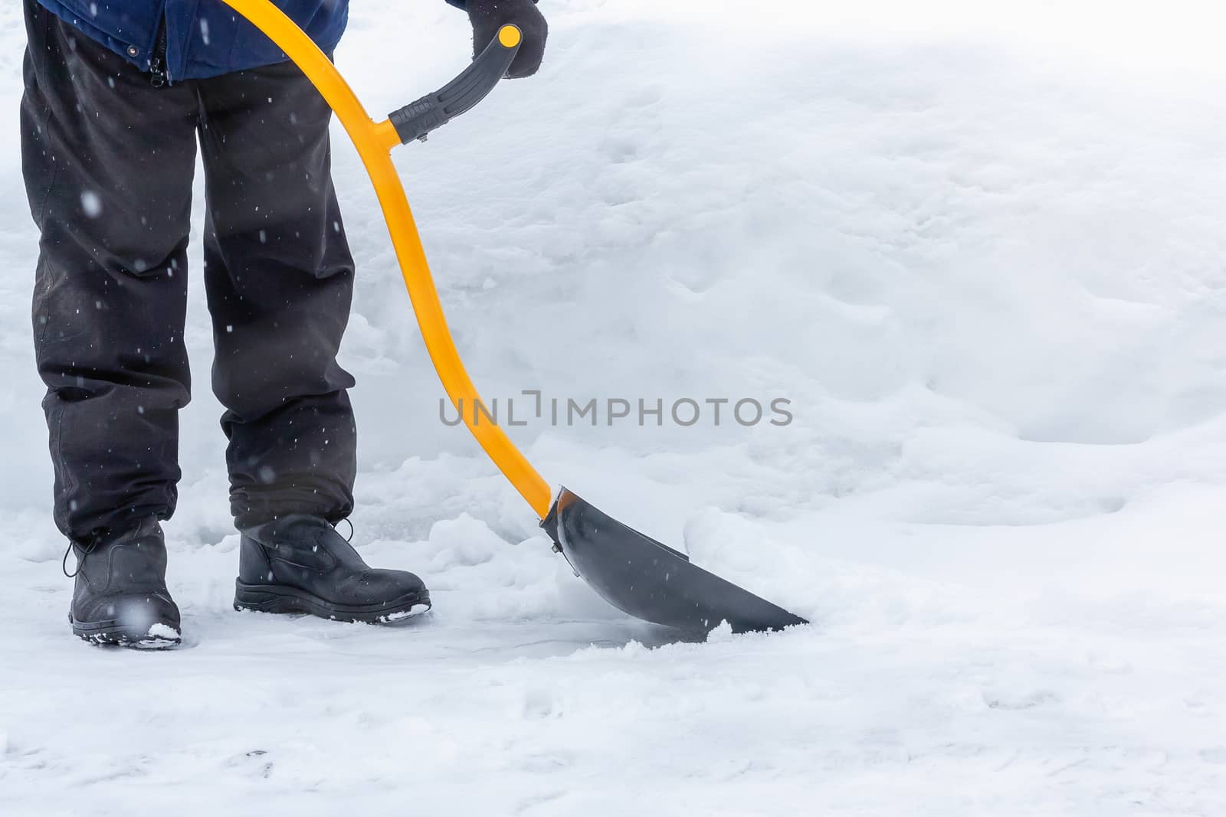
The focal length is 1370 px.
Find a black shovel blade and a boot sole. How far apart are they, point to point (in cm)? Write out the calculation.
Black shovel blade: at (651, 573), depth ≈ 187.1 cm
Boot sole: at (320, 606), depth ≈ 210.4 cm
Gap across the image ≈ 50.8 cm
Depth gap = 210.4 - 187.1 = 23.3 cm
Straight-line distance = sqrt(gap across the image^2 + depth gap^2) = sqrt(50.8^2 + 23.3^2) = 55.9 cm
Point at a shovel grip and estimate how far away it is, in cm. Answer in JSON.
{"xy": [459, 89], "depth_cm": 190.9}
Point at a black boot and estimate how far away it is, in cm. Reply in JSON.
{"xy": [320, 575], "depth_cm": 210.8}
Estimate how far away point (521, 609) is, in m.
2.11
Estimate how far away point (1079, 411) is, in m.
2.67
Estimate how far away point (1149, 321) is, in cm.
282.6
